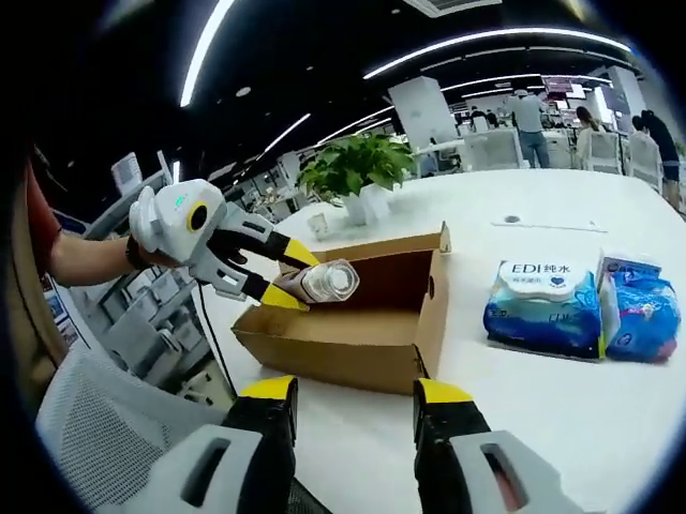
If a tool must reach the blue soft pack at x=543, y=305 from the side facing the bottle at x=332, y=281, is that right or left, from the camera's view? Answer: left
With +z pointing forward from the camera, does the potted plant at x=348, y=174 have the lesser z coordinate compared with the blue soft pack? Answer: no
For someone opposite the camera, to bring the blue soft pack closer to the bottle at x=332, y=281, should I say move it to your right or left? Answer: right
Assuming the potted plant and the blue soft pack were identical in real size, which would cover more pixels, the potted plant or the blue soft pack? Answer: the blue soft pack
